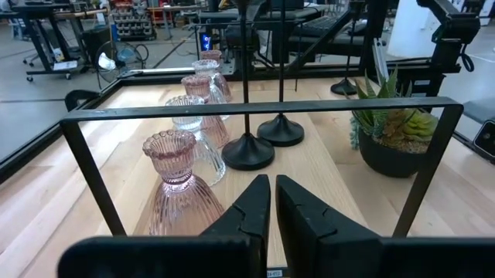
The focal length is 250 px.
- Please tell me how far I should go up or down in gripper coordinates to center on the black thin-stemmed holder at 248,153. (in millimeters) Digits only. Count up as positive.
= -89
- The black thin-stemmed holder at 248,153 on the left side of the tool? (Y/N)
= Y
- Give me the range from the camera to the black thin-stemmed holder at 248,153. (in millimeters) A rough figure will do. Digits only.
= 373
